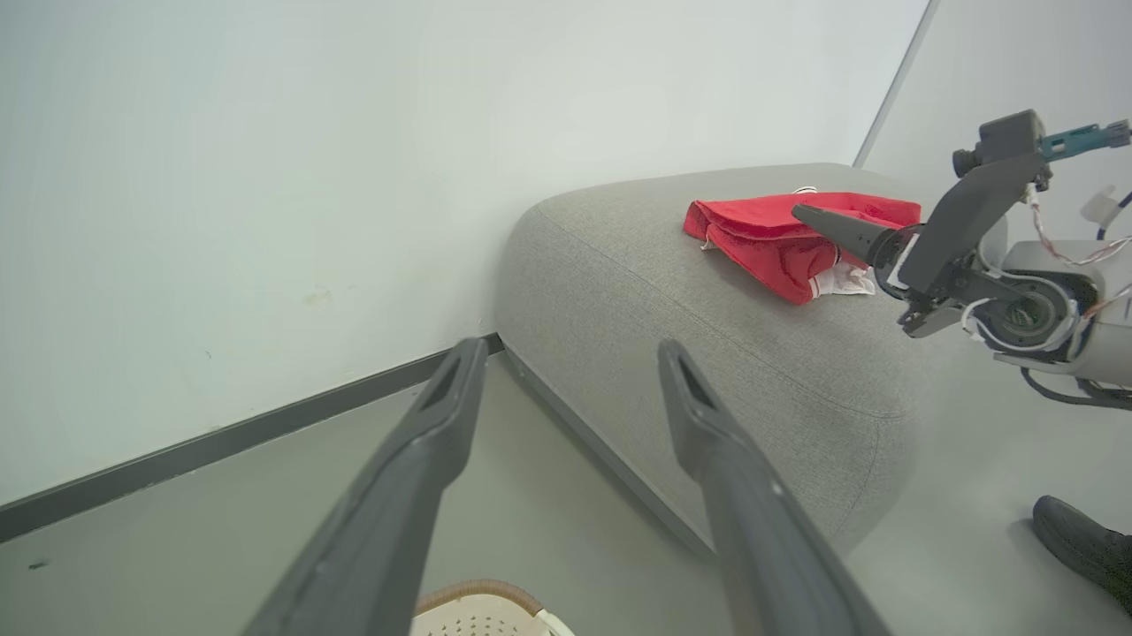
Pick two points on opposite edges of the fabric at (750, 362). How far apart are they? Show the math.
Physical size ~ 48.9 cm
Edge pixels: (537, 375), (941, 351)
Size in pixels = sqrt((941 - 537)**2 + (375 - 351)**2) = 405 px
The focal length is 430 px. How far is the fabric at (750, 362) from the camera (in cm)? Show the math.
Distance from the camera = focal length * physical size / size in pixels = 430 * 48.9 / 405 = 51.9 cm
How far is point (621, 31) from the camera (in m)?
0.63
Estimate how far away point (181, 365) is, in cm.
50.5
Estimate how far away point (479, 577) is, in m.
0.53
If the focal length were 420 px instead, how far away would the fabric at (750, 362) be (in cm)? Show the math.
Distance from the camera = focal length * physical size / size in pixels = 420 * 48.9 / 405 = 50.7 cm
